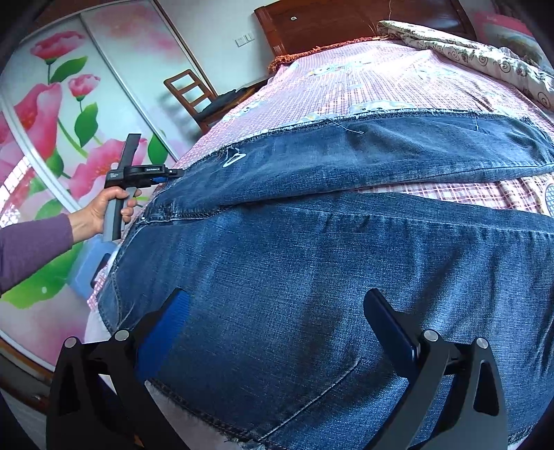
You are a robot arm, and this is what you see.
Give me the range from the camera to the spot at (351,89).
Answer: Approx. 0.410m.
What's the camera depth reading for the spot at (144,349)?
Answer: Approx. 0.061m.
Next, the distance between the spot at (172,390) and the spot at (144,349).
Answer: Approx. 0.117m.
How far away does the spot at (172,390) sit from the point where this was shot?
Answer: Approx. 0.128m.
